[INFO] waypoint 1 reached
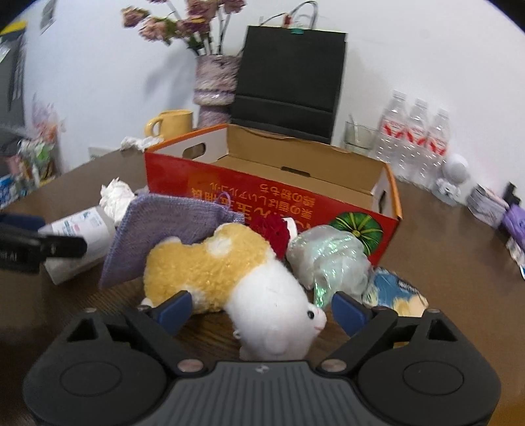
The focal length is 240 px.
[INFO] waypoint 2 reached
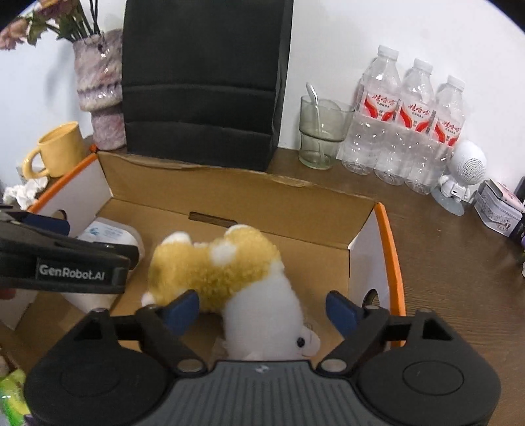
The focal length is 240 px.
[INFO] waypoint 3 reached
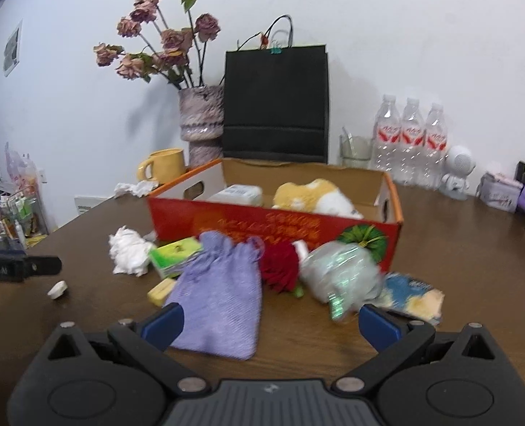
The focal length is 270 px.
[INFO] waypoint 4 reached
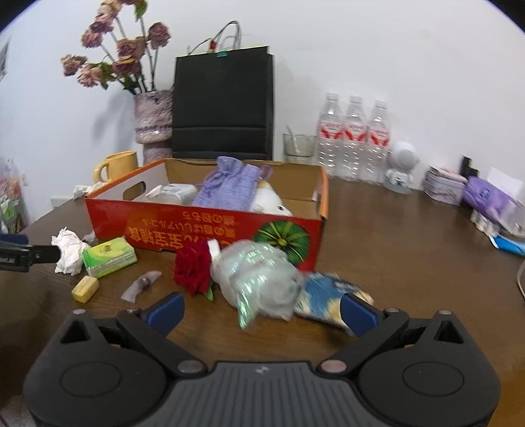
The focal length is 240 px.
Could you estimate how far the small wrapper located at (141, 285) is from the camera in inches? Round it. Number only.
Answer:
9
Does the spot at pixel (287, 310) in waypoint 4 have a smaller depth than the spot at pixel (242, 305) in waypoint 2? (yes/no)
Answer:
no
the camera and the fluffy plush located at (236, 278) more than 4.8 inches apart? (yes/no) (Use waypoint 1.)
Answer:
yes
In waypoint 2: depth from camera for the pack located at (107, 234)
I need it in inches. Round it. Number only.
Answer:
7
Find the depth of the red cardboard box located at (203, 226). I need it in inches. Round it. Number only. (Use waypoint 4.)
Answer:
10
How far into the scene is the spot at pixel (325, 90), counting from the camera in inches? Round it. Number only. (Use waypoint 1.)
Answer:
18
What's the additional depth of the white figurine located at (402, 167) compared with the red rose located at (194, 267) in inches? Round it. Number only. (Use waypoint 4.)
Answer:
12
